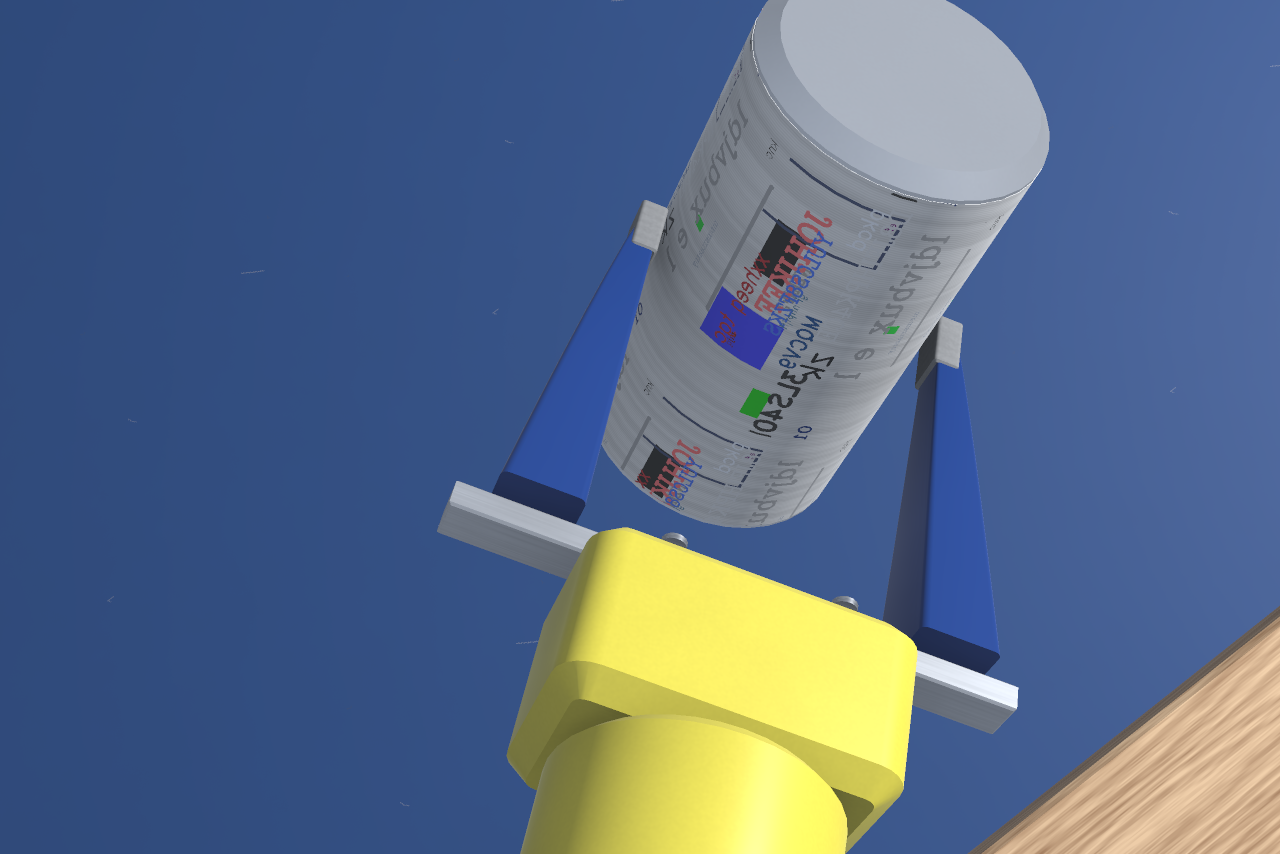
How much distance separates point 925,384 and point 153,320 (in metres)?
1.043

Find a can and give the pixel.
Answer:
(816, 247)

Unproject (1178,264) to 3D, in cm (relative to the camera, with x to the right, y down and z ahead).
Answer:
(39.3, -11.9, 130.6)

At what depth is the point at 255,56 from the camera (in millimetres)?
1386

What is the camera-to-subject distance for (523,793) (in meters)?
1.259

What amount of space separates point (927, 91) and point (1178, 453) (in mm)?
977

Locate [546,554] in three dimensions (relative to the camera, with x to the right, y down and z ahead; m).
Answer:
(-0.018, 0.024, 0.336)

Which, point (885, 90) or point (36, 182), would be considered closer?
point (885, 90)

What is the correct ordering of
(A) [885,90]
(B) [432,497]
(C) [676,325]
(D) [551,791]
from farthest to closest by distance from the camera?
(B) [432,497] → (C) [676,325] → (A) [885,90] → (D) [551,791]

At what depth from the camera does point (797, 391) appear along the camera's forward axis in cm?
39.2

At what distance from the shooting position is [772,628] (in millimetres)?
316

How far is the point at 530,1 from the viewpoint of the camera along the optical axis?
4.530ft

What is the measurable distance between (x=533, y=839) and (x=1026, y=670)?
100.8cm

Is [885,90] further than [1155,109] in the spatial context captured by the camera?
No

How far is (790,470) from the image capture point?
0.416 m

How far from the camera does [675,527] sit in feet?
4.234

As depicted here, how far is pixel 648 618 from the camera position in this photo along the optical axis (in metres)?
0.309

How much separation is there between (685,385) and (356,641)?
3.040 ft
